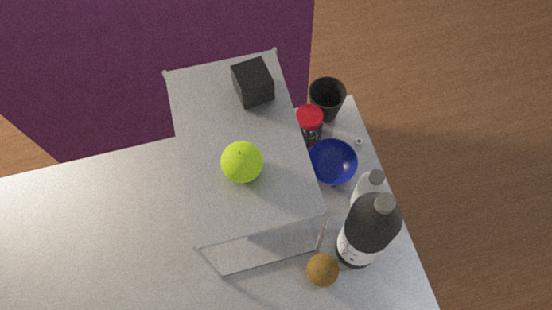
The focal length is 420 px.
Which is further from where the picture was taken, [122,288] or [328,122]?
[328,122]

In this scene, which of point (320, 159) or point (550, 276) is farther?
point (550, 276)

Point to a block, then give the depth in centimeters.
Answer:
[253, 82], 68.7 centimeters

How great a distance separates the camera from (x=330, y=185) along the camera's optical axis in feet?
3.128

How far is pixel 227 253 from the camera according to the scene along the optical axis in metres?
0.882

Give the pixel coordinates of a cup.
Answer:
(328, 96)

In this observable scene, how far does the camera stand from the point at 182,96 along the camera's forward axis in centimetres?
74.7

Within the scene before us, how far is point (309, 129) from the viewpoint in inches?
35.60

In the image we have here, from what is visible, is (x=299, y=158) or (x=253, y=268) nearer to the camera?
(x=299, y=158)

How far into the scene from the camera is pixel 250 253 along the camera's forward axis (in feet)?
2.889

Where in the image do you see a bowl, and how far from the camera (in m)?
(333,161), 0.974 m

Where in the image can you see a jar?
[310, 123]

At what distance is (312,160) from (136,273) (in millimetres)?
450

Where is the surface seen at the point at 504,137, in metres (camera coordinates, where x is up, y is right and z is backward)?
(0.077, 1.034, -1.827)

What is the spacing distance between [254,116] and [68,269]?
20.58 inches

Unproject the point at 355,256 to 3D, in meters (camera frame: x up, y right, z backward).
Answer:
(-0.190, 0.150, -0.772)

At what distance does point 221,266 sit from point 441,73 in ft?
5.172

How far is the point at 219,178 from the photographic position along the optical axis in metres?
0.678

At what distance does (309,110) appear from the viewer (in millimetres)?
915

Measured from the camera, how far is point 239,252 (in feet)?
2.894

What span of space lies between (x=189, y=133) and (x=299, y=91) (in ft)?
3.232
